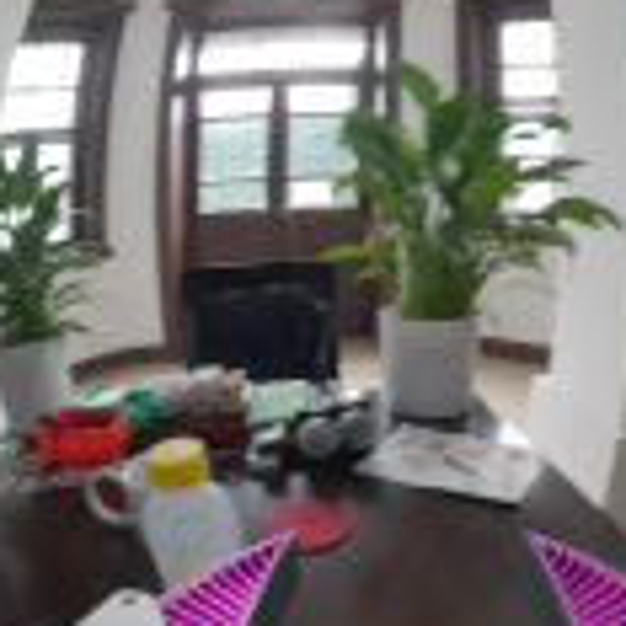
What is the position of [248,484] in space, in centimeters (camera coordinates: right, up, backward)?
(-8.4, -20.3, -53.9)

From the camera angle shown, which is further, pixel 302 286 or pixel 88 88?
pixel 88 88

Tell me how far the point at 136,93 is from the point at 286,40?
4.134 feet

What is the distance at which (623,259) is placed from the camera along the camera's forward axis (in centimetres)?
106.7

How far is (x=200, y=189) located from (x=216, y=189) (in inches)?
5.24

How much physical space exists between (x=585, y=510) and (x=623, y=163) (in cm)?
103.0

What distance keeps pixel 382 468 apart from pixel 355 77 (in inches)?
141.44

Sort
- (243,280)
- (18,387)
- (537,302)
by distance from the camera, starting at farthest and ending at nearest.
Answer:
1. (537,302)
2. (243,280)
3. (18,387)

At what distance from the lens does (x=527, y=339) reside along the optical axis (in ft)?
10.03

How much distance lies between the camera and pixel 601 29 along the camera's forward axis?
981mm

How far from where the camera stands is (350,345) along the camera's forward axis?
3.51 meters

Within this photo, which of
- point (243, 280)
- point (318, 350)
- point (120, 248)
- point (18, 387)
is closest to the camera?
point (18, 387)

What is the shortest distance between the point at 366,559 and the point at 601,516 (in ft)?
0.83

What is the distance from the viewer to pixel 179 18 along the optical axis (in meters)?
2.99

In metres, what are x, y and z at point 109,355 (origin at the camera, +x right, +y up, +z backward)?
(-1.600, -0.291, -3.394)

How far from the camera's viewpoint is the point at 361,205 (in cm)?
363.0

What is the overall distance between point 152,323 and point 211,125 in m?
1.60

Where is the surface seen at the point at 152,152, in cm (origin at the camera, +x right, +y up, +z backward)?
(-123.3, 119.6, -320.8)

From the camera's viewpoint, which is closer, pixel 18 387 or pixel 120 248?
pixel 18 387

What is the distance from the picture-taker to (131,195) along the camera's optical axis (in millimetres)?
3252

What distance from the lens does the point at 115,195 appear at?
323.7cm

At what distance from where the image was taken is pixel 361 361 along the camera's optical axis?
312.1cm

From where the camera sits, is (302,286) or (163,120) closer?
(302,286)
